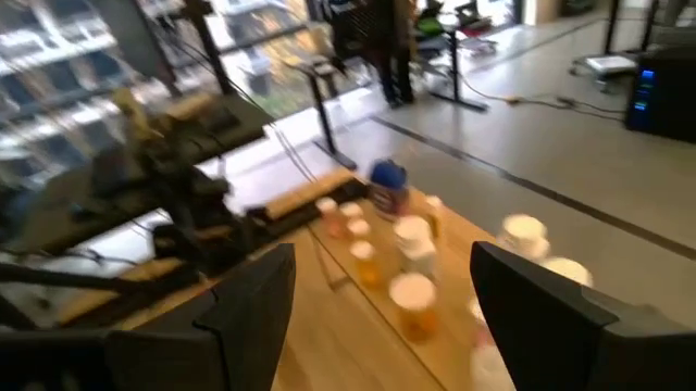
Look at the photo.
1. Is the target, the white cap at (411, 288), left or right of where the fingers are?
Right
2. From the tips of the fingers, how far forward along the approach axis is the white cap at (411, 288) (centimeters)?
21.7 cm
